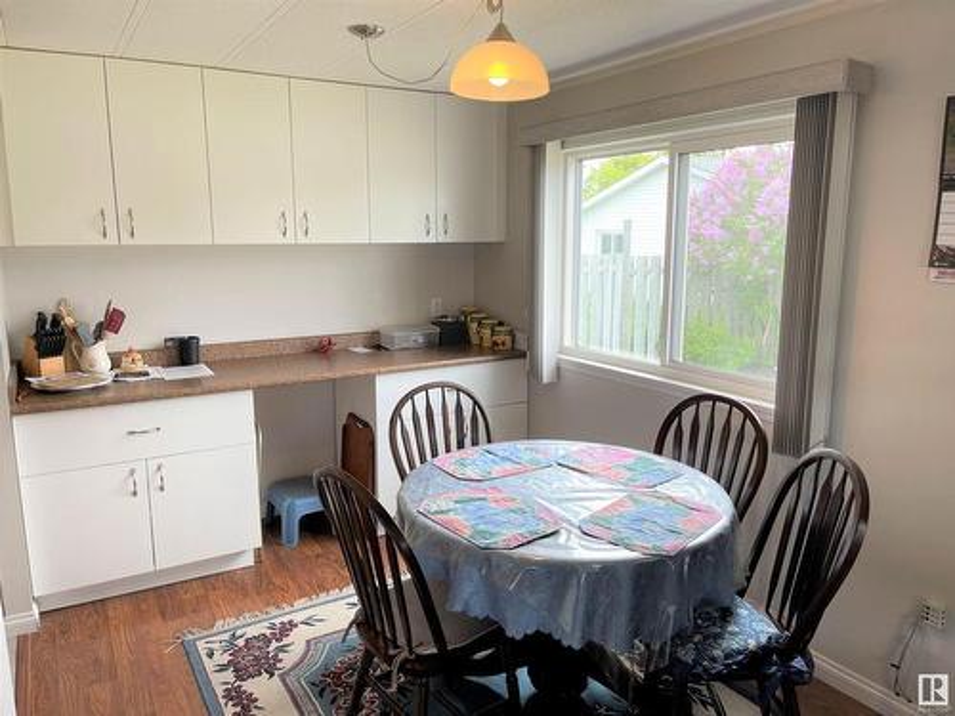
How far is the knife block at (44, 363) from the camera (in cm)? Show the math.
Opposite edges: (21, 359), (65, 359)
Real size: about 18.0 cm
Size in the image = 65 - 21 = 44 px
Focal length: about 740 px
Distance = focal length * real size / size in the image = 740 * 18.0 / 44 = 302.7 cm
